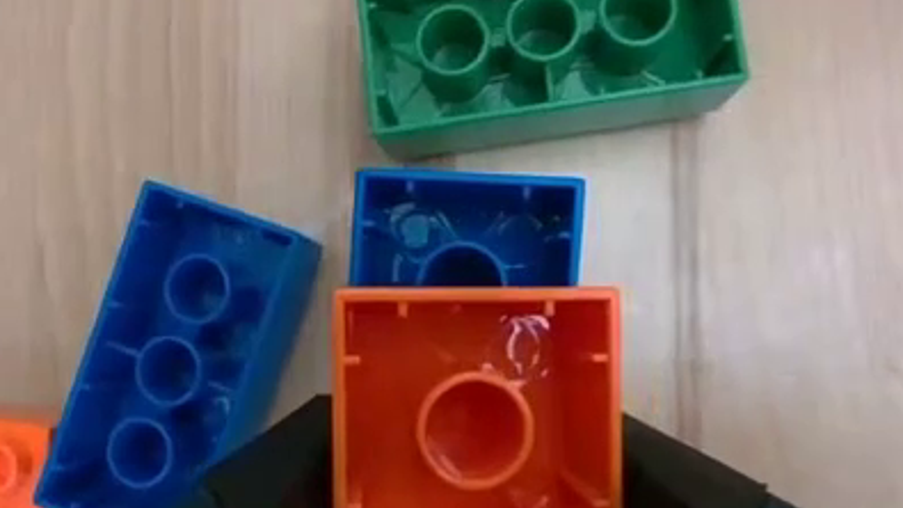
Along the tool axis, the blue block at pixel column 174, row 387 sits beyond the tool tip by 3.0 cm.
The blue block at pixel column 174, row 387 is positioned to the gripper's left.
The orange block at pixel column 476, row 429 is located 2.0 cm from the end effector's fingertips.
